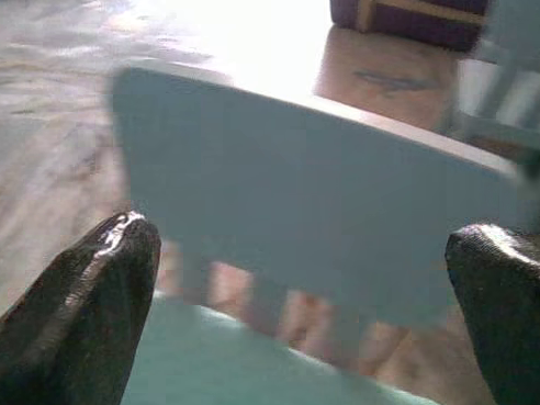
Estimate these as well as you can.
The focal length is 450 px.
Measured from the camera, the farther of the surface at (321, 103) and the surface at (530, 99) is the surface at (530, 99).
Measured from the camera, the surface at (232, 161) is forty centimetres away.
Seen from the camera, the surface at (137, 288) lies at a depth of nine centimetres.
